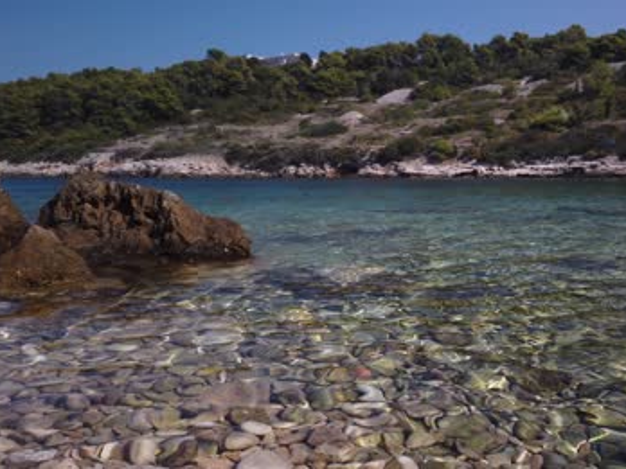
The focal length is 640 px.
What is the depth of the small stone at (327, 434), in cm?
385.2
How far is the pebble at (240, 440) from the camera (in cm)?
372.5
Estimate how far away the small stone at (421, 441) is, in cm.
380.9
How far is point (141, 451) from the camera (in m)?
3.588
